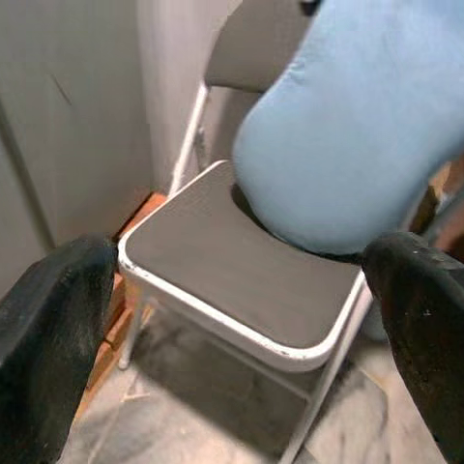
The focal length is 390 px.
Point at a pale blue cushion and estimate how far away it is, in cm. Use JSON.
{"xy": [392, 84], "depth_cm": 53.8}
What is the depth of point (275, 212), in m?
0.662
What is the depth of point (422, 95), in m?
0.520
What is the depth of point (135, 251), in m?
0.674
